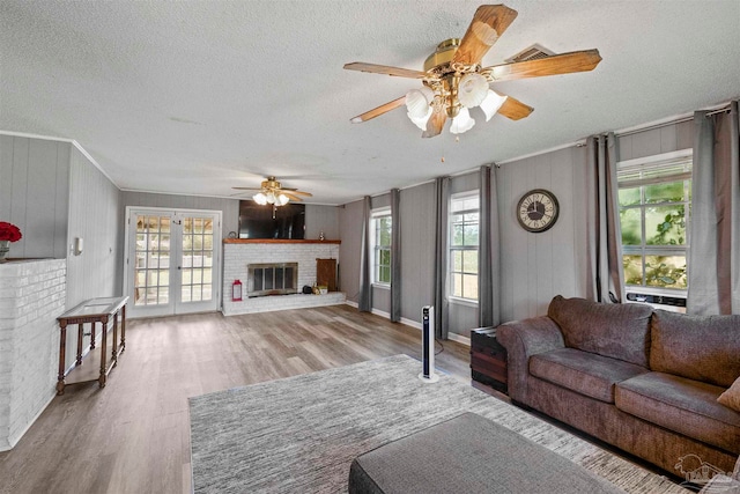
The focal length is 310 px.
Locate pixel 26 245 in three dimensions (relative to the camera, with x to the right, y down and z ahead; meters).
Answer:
(-3.26, -0.01, 2.91)

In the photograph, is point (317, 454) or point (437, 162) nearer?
point (317, 454)

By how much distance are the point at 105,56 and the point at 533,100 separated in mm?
2718

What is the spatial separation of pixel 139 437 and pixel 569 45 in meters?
3.66

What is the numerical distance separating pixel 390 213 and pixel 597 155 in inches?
142

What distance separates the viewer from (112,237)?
17.0 feet

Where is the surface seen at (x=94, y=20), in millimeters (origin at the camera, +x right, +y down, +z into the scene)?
(-1303, -1071, 1449)

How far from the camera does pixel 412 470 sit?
1.23 meters

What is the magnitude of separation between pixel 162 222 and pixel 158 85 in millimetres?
4786

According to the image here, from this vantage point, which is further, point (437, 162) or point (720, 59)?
point (437, 162)

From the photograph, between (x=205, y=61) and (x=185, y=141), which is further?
(x=185, y=141)

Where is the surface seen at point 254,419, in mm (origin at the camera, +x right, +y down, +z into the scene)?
(-827, 1239, 2205)

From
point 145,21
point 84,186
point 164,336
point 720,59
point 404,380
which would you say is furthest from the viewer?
point 164,336

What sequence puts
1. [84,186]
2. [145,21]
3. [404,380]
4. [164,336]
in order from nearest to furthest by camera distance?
1. [145,21]
2. [404,380]
3. [84,186]
4. [164,336]

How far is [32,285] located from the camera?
236 cm

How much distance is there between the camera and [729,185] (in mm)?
2223

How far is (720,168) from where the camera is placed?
7.49 ft

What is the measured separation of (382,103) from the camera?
228cm

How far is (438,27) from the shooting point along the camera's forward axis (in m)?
1.50

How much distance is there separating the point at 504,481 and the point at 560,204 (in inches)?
116

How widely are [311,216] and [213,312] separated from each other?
3011 millimetres

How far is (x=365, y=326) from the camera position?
5168 mm

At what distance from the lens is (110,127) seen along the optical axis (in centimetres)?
278
